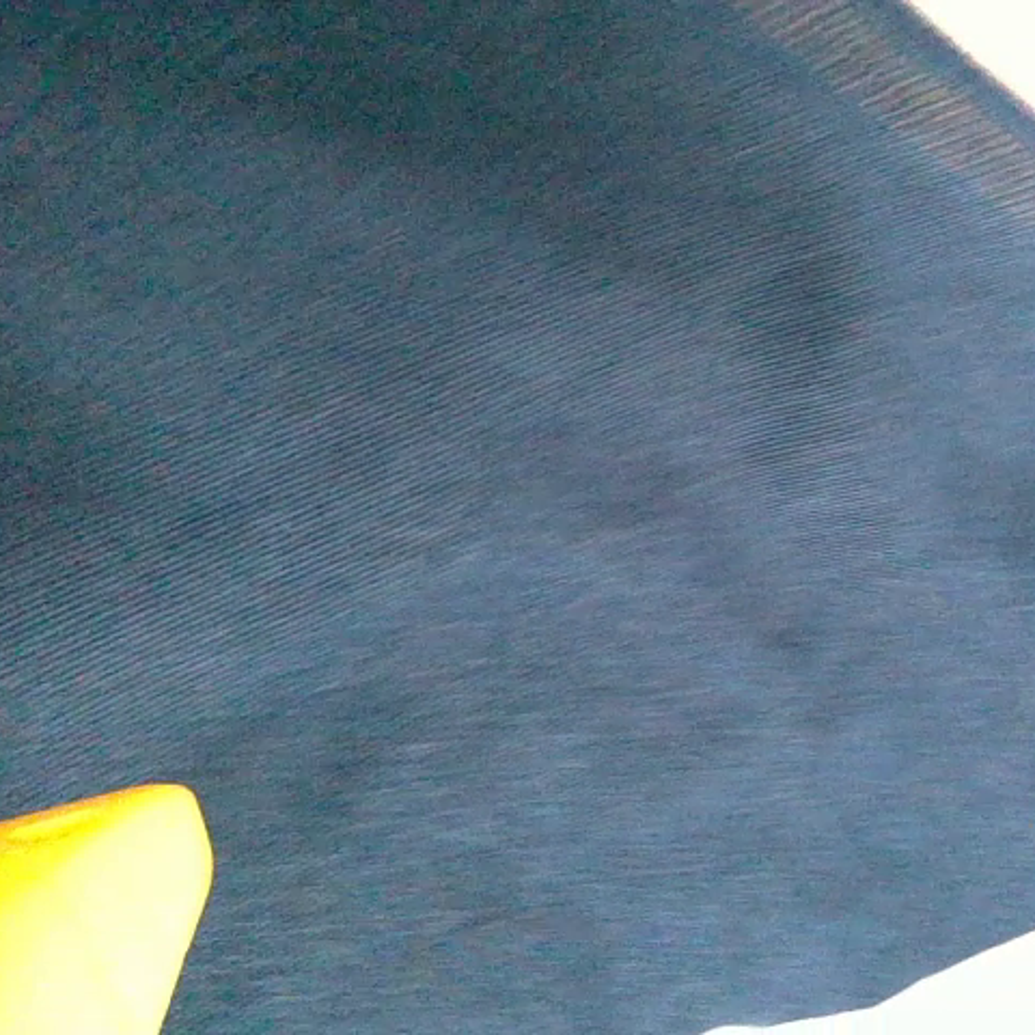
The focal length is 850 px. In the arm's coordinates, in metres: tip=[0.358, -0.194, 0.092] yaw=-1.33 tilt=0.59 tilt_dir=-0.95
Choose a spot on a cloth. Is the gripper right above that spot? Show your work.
Cloth: at (632, 473)
Spot straight below the gripper: (410, 626)
Error right in the image ≈ 0.046 m
Error up in the image ≈ 0.025 m
Image right, in the arm's axes = (cos(yaw), sin(yaw)) = (cos(-1.33), sin(-1.33)) = (0.238, -0.971)
Image up, in the arm's axes = (-sin(yaw), cos(yaw)) = (0.971, 0.238)
Move = error right * image right + error up * image up = 0.046 * (0.238, -0.971) + 0.025 * (0.971, 0.238) = (0.035, -0.039) m
Target = tip + move = (0.358, -0.194) + (0.035, -0.039) = (0.393, -0.233) m
Distance to move = sqrt(0.035^2 + (-0.039)^2) = 0.052 m
Lined up (within 0.02 m)? 0.052 >= 0.02, so no
